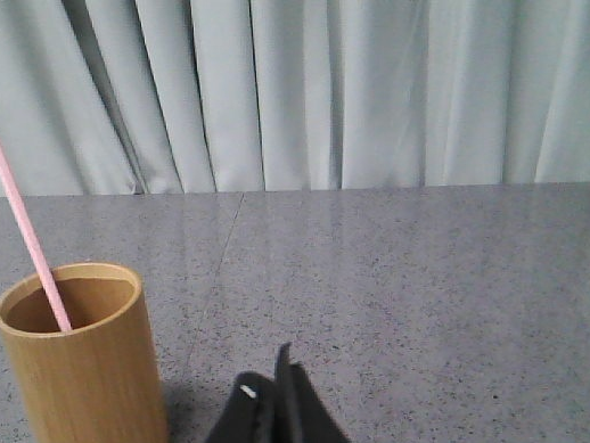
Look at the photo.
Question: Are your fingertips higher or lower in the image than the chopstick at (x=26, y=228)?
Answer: lower

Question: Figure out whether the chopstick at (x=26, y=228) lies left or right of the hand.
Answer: left

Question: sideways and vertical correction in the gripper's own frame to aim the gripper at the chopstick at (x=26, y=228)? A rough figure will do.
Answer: left by 0.15 m; down by 0.03 m

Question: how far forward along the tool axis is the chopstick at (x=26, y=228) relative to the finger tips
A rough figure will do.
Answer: around 0.23 m

